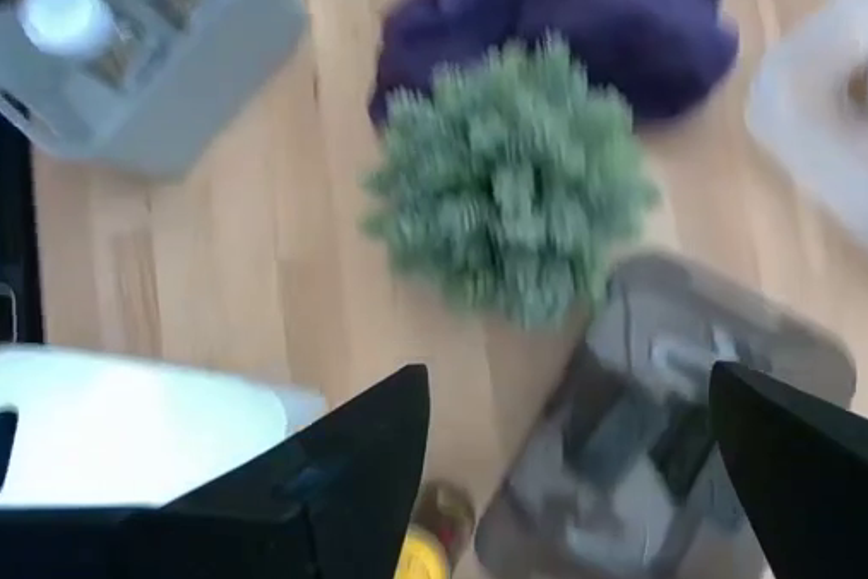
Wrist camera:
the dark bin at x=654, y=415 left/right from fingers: right 6.2 centimetres
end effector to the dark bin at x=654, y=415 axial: 15.5 centimetres
